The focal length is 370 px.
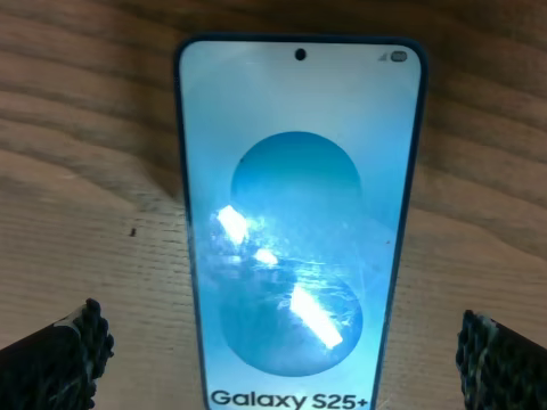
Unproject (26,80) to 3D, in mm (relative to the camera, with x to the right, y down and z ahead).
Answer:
(-79, -40, 120)

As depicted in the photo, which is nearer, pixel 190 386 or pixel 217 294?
pixel 217 294

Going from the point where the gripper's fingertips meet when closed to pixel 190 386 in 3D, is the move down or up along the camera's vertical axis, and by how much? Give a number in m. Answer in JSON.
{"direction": "down", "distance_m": 0.049}

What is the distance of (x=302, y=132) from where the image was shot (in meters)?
0.114

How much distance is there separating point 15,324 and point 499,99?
20.5 centimetres

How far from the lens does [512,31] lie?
4.30 inches

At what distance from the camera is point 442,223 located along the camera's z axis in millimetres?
134

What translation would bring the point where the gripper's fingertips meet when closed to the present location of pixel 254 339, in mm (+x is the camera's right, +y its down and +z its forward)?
(-10, 19, 51)

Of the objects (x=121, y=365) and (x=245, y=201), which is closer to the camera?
(x=245, y=201)

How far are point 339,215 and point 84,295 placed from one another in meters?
0.107

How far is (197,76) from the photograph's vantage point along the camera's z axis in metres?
0.109

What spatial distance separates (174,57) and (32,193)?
72 mm

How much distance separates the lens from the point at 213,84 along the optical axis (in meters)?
0.110

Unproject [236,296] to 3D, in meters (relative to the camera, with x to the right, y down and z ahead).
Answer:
(-0.014, 0.034, 0.139)

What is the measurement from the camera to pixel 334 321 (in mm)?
141

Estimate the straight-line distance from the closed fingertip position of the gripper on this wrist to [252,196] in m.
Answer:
0.047

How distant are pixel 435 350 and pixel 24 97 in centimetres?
18.3

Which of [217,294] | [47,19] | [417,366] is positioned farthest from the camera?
[417,366]

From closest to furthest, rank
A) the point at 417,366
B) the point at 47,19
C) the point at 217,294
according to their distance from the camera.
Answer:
the point at 47,19, the point at 217,294, the point at 417,366

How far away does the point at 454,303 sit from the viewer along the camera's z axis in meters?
0.147

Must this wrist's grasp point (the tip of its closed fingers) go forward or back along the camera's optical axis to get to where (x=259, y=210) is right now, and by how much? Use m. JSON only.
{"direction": "forward", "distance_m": 0.029}

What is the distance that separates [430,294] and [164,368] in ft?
0.388

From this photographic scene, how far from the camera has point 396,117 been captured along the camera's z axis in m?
0.111

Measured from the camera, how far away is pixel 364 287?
0.441 ft

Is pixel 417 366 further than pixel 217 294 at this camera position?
Yes

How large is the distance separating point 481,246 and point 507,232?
0.41 inches

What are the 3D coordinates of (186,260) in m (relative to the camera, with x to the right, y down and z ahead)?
(-0.033, 0.021, 0.143)
